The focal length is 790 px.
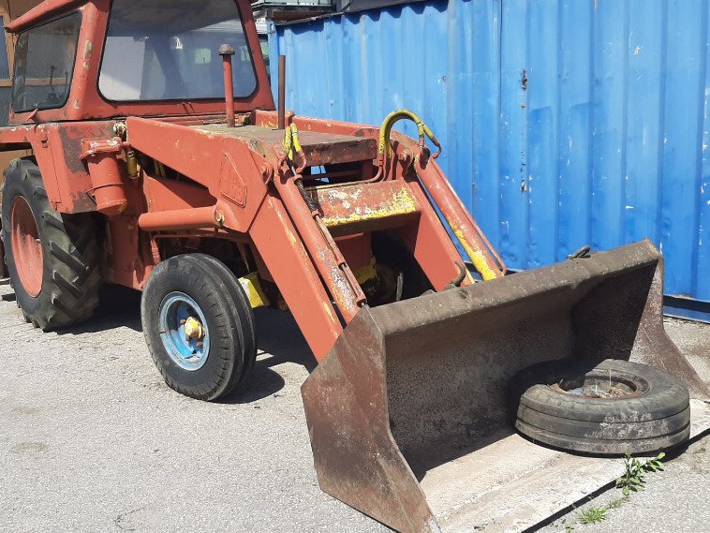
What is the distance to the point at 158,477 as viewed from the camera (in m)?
3.46

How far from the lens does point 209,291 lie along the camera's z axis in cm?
400

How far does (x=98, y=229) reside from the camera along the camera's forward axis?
5.35 meters

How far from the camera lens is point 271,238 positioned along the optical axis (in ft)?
12.2

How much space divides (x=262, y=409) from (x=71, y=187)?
5.99 feet

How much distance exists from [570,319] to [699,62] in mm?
2201

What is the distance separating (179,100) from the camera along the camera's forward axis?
512 cm

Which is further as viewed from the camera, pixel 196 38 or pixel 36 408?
pixel 196 38

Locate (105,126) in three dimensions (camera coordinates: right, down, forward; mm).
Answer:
(-1523, -852, 4721)

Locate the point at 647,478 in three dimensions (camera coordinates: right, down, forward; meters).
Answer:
(1.21, 0.87, 3.32)

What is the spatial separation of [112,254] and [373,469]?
9.88 feet

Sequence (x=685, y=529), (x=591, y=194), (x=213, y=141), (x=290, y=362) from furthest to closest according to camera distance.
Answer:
(x=591, y=194) → (x=290, y=362) → (x=213, y=141) → (x=685, y=529)

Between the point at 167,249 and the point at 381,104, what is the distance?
3.11 metres

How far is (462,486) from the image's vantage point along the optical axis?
316 centimetres

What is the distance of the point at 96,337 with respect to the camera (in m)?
5.54

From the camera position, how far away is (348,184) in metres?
4.21

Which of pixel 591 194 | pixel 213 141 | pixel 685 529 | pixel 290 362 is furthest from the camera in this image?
pixel 591 194

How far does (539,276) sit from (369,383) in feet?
3.26

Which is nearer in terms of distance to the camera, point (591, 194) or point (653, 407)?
point (653, 407)

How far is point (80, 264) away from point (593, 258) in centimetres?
328

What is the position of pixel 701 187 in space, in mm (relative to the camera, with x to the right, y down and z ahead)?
(2257, -515, 5223)

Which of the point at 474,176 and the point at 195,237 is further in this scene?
the point at 474,176

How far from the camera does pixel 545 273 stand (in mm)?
3479
